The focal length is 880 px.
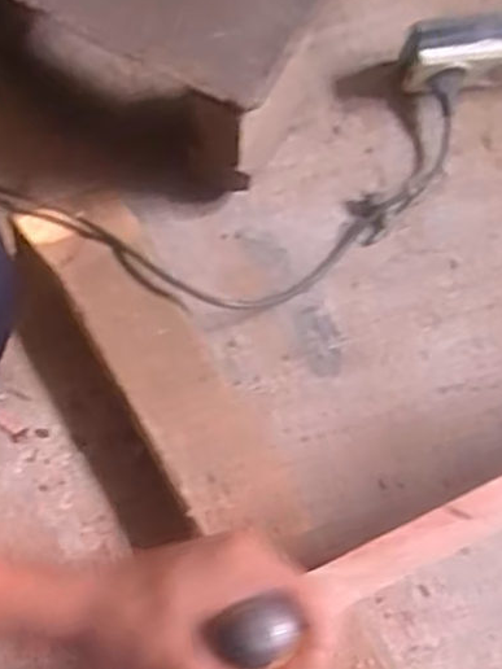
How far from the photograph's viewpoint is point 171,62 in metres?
0.702

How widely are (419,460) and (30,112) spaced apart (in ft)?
1.620

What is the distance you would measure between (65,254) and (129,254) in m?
0.053

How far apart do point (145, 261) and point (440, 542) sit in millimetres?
333

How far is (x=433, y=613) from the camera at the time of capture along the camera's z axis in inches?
27.35

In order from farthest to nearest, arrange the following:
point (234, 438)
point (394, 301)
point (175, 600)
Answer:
point (394, 301) > point (234, 438) > point (175, 600)

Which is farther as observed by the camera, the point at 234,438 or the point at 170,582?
the point at 234,438

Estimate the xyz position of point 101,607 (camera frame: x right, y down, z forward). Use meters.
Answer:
(-0.063, 0.116, 0.358)

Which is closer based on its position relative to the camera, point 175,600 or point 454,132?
point 175,600

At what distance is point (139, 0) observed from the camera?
28.53 inches

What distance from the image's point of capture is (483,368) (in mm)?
778

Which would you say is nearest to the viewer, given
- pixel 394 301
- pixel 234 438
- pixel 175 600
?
pixel 175 600

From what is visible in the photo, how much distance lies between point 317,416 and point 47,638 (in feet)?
1.373

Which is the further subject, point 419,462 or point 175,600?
point 419,462

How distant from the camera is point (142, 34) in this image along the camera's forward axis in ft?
2.322

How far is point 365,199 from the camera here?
82.9 centimetres

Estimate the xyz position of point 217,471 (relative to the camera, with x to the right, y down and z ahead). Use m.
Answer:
(-0.026, 0.107, 0.673)

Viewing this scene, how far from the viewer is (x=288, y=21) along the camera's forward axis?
0.725 m

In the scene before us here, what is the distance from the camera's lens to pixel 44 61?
0.857 metres

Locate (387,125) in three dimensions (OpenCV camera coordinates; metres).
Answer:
(0.121, -0.183, 0.860)

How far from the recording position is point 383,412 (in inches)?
29.70

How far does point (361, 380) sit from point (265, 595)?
423mm

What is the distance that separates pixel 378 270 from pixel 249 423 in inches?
7.58
